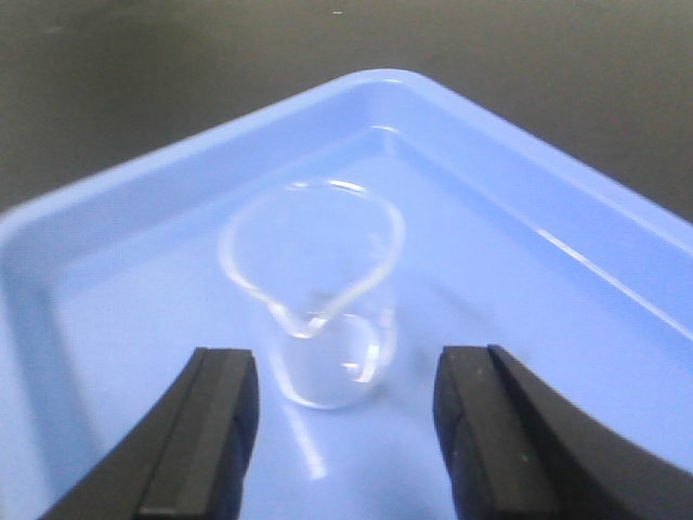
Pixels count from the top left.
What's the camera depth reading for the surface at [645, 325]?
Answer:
227 mm
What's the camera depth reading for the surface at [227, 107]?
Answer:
378 mm
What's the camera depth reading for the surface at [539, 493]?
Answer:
74 mm
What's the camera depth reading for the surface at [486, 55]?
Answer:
414 mm
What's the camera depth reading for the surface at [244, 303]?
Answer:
253 mm
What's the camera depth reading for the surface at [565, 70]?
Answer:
391 mm
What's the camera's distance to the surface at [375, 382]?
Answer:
221 mm
